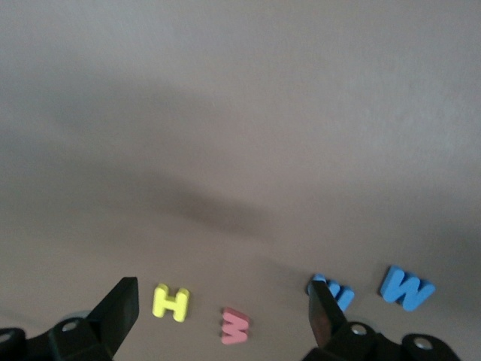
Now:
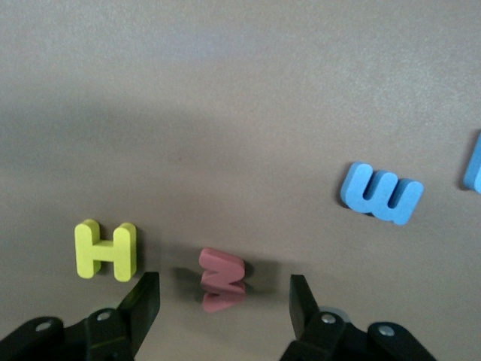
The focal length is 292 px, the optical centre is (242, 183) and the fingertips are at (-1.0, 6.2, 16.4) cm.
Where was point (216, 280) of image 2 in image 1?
[231, 327]
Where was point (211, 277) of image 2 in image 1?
[228, 325]
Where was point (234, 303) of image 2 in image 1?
[240, 341]
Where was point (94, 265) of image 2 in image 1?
[163, 311]
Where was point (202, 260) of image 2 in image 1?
[224, 315]
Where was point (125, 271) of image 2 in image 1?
[180, 316]
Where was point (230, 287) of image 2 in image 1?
[239, 332]
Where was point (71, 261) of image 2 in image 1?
[149, 305]
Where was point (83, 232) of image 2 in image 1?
[159, 292]
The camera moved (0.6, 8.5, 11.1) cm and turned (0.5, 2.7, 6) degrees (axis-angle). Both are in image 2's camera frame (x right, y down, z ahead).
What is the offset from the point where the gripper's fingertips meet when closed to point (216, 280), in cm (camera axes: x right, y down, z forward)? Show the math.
Match in image 1: (231, 327)
Lens distortion: small
Without the rotation = (231, 327) rotated by (-0.5, -2.7, -6) degrees = (232, 332)
Parallax in y = 332 - 280 = 52 px
Pixels from centre = 332 - 183 = 149 px
Depth = (focal length · move down - pixels from centre · move ahead) / parallax = (292 · 8.5 - 149 · 11.1) / 52 = (2482 - 1653.9) / 52 = 828.1 / 52 = 15.9 cm
Right of the camera = (x - centre x) · depth / focal length = (216 - 242) · 15.9 / 292 = -1.4 cm
Down from the camera = (y - centre y) · depth / focal length = (280 - 183) · 15.9 / 292 = 5.3 cm
From the fingertips = (right, down, depth) - fingertips = (-1.4, 5.3, 15.9) - (-1.0, 6.2, 16.4) = (-0.4, -0.9, -0.5) cm
Would closing now pinch that exact spot? yes
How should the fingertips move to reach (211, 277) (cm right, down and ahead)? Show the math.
Match in image 1: (228, 325)
Lens distortion: small
Without the rotation = (228, 325) rotated by (-0.5, -2.7, -6) degrees = (229, 330)
Parallax in y = 330 - 277 = 53 px
Pixels from centre = 330 - 183 = 147 px
Depth = (focal length · move down - pixels from centre · move ahead) / parallax = (292 · 8.5 - 147 · 11.1) / 53 = (2482 - 1631.7) / 53 = 850.3 / 53 = 16.0 cm
Right of the camera = (x - centre x) · depth / focal length = (211 - 242) · 16.0 / 292 = -1.7 cm
Down from the camera = (y - centre y) · depth / focal length = (277 - 183) · 16.0 / 292 = 5.2 cm
From the fingertips = (right, down, depth) - fingertips = (-1.7, 5.2, 16.0) - (-1.0, 6.2, 16.4) = (-0.7, -1.0, -0.4) cm
Would closing now pinch that exact spot? maybe
